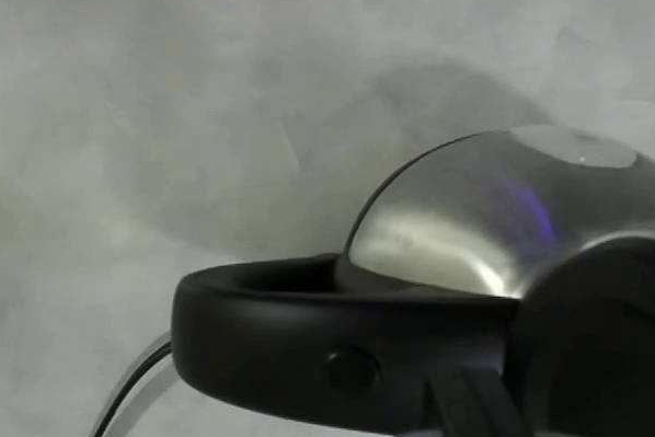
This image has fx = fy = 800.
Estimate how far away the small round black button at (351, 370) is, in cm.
22.2
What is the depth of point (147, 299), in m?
0.451
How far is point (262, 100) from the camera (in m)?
0.427
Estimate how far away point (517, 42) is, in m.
0.418
